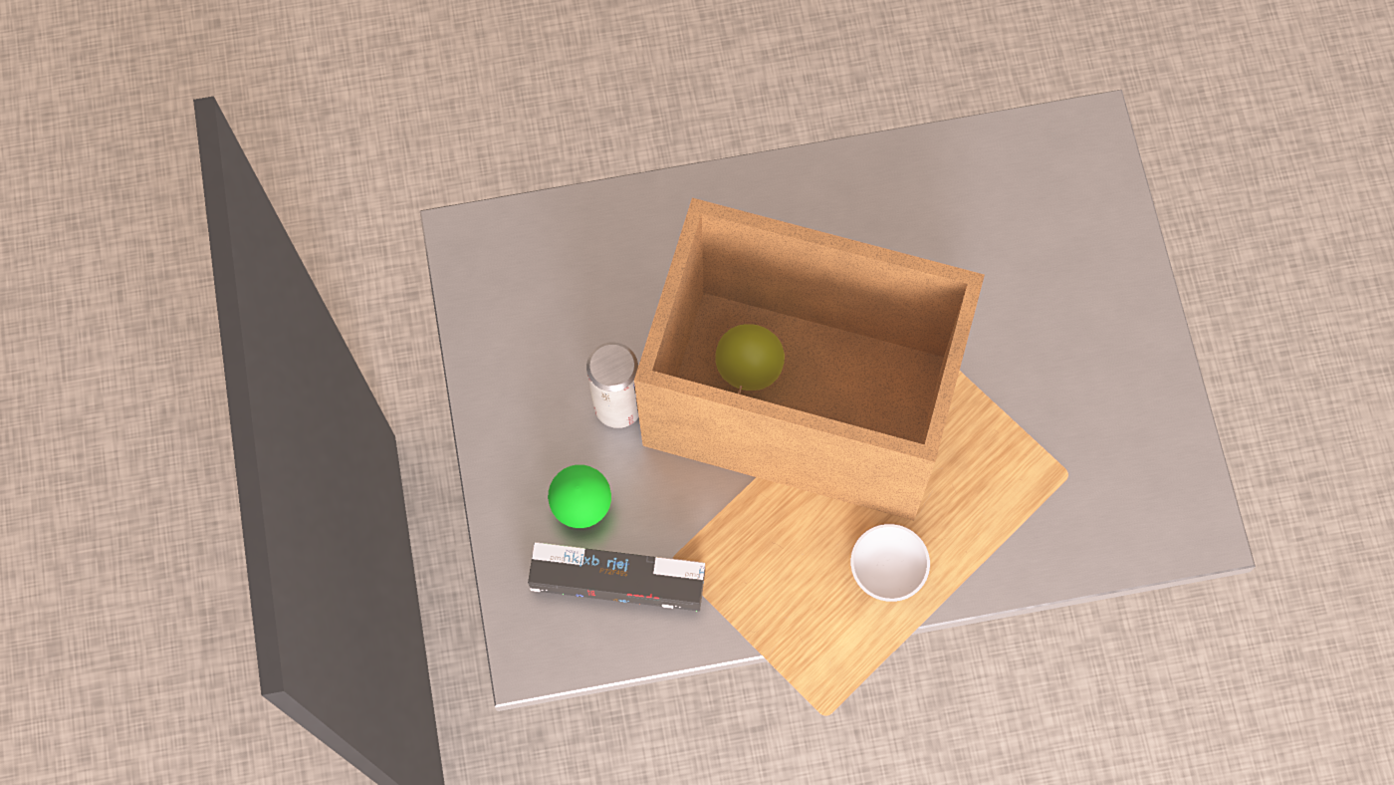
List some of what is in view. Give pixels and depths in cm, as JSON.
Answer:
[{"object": "ball", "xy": [580, 496], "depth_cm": 203.5}, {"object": "bowl", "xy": [890, 563], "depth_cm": 207.1}]

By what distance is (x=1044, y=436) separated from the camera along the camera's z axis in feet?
6.95

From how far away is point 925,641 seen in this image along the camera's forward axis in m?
2.86

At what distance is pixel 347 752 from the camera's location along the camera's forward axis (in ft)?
6.79

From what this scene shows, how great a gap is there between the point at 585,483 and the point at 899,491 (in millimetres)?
323

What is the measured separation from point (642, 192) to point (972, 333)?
1.311 ft

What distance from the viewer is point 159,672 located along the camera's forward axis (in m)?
2.86

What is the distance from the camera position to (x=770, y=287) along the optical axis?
209.8 cm

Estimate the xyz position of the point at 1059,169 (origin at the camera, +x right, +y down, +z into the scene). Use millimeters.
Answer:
(408, -250, 2216)

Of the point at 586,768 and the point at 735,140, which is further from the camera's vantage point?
the point at 735,140

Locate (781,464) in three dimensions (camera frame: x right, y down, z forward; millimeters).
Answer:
(87, 75, 2036)

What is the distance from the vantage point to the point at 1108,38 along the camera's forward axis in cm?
316.4

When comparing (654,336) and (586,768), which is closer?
(654,336)

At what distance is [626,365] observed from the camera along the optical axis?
2007mm

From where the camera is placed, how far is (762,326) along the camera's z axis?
7.078 ft

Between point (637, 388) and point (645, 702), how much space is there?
3.320ft

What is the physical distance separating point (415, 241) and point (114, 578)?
680 mm

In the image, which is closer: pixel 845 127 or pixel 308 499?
pixel 308 499
